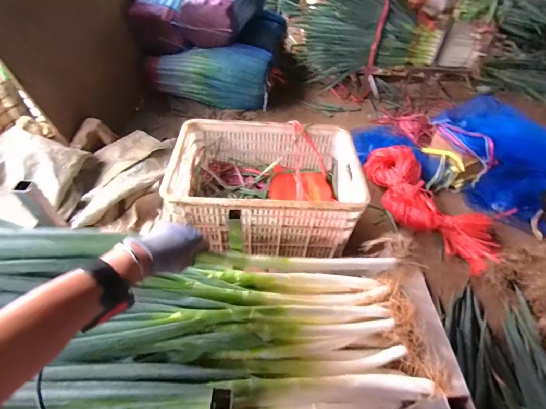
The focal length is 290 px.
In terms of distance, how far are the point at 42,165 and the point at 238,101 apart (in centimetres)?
82.1

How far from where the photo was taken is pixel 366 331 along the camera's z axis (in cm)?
55.5

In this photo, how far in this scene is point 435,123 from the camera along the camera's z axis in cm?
117.2

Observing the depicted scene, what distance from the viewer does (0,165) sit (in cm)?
87.6

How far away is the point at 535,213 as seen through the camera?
1065mm

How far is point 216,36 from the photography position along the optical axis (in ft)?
4.152

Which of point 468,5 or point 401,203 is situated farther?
point 468,5

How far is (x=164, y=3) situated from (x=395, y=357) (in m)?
1.612

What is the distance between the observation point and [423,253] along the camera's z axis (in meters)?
1.002

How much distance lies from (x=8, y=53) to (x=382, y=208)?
1270 millimetres

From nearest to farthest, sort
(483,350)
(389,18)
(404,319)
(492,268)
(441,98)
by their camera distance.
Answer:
(404,319), (483,350), (492,268), (389,18), (441,98)

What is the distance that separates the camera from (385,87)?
170.9cm

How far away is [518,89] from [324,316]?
6.575 ft

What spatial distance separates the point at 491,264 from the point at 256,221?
28.97 inches

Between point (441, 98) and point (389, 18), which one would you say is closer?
point (389, 18)

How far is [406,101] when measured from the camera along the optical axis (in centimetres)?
160.5

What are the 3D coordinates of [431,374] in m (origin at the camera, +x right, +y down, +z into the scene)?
(0.277, 0.297, 0.513)

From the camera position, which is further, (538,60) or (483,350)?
(538,60)

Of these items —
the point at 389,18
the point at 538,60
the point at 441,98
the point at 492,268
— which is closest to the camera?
the point at 492,268

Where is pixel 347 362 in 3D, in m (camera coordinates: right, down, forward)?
(0.137, 0.291, 0.539)

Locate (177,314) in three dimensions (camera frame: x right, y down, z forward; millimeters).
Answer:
(-154, 177, 475)

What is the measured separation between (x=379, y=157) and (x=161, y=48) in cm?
115.2

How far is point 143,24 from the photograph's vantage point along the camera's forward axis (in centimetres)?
130.3
